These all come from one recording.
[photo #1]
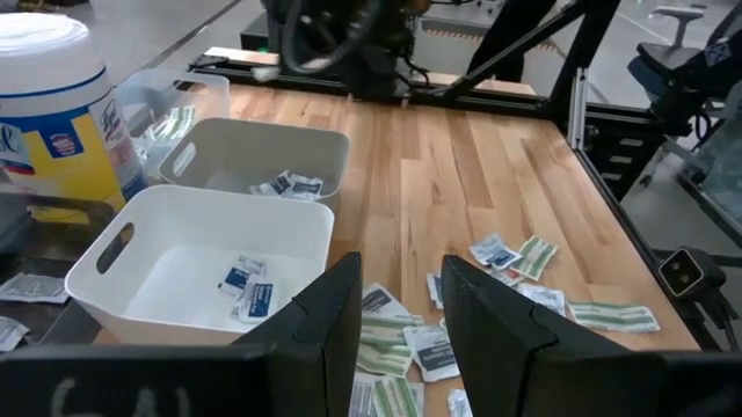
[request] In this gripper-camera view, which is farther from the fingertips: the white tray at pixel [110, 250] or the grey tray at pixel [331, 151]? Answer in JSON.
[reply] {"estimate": "grey tray"}
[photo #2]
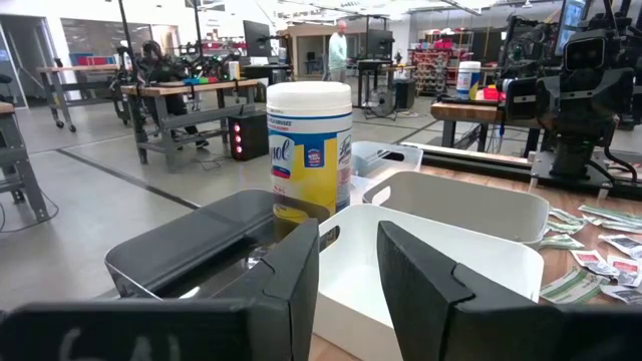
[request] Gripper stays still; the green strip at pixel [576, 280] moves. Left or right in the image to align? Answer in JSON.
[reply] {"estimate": "left"}
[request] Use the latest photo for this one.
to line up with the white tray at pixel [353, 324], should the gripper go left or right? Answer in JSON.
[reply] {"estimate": "right"}
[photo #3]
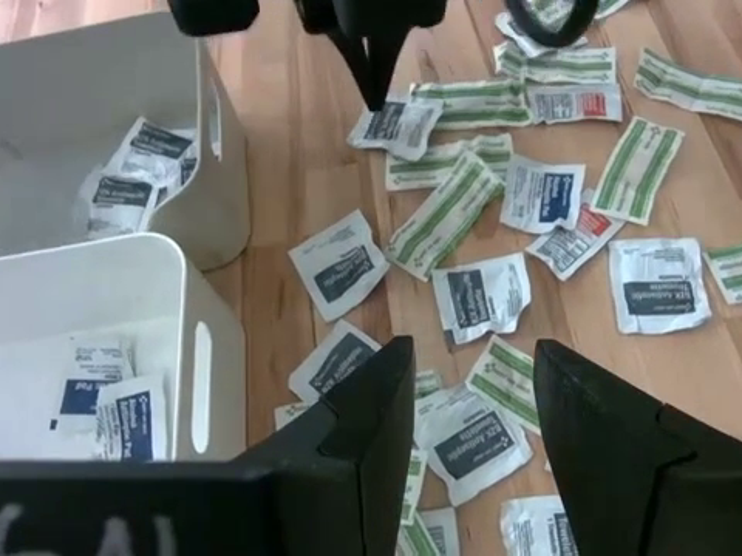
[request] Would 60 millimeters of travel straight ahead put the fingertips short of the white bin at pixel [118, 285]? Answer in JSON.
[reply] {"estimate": true}
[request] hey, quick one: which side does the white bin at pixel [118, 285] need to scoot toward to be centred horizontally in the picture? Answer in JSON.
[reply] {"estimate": "right"}
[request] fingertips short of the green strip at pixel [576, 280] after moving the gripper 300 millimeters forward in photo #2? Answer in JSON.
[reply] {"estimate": false}
